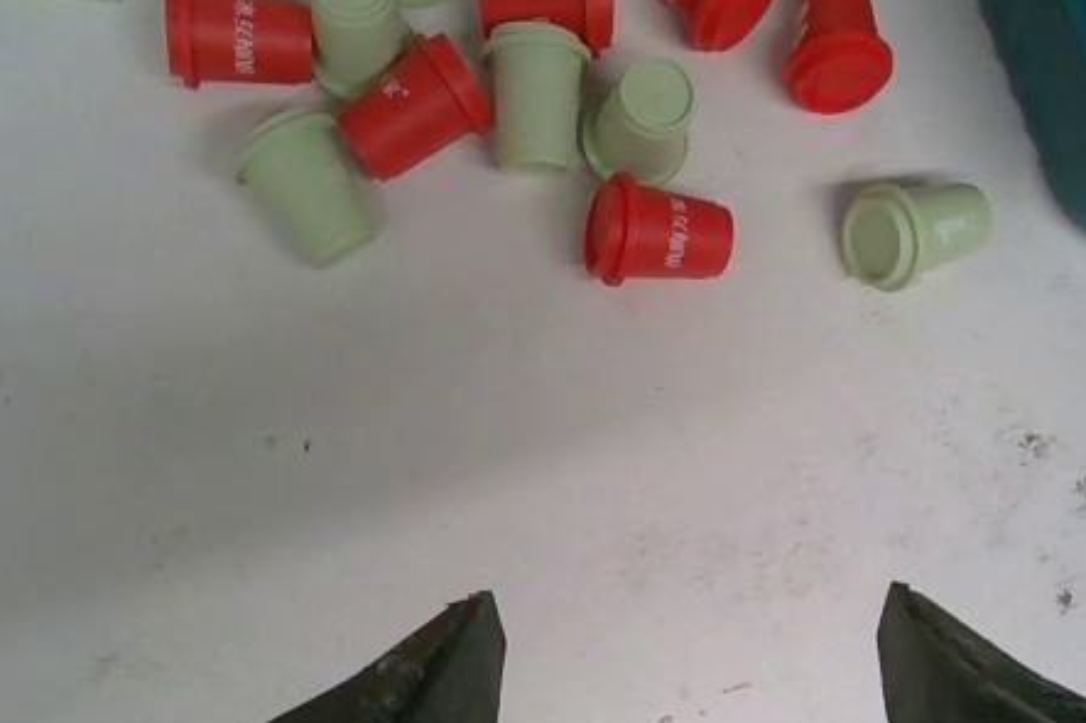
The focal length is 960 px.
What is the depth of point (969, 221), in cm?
32.3
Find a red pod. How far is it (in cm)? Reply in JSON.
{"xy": [229, 35], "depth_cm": 29.4}
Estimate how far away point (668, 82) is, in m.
0.298
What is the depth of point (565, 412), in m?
0.323
